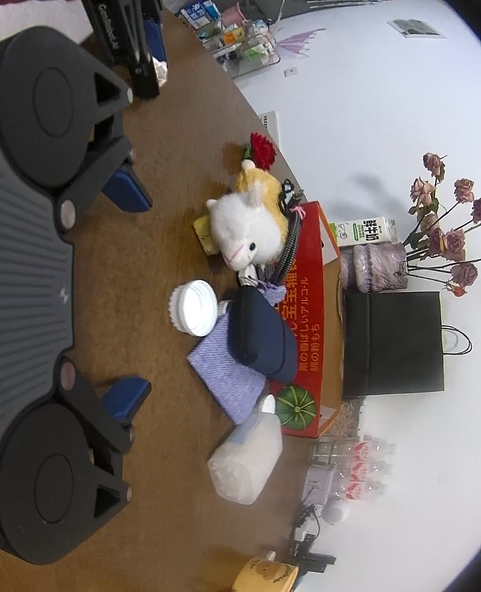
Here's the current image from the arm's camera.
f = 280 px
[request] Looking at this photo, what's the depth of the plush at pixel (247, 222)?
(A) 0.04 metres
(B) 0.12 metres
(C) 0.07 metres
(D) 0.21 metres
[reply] (D)
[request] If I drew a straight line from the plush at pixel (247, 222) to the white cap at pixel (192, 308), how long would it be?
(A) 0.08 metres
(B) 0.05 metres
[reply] (A)
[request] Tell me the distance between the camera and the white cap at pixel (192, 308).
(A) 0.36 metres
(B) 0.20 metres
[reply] (B)
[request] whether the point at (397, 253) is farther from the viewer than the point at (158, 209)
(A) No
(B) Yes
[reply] (B)
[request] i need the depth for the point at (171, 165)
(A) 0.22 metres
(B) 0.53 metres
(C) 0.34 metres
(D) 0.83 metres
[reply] (A)
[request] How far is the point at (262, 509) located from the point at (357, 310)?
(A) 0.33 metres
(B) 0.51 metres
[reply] (B)
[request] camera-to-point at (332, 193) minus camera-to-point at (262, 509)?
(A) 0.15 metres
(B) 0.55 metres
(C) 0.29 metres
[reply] (B)
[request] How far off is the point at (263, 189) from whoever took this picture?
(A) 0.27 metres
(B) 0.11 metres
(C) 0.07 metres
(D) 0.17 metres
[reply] (A)
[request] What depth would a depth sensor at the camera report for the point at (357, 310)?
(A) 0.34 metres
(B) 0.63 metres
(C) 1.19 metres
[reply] (B)
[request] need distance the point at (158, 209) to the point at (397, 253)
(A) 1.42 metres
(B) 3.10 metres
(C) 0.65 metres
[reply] (C)
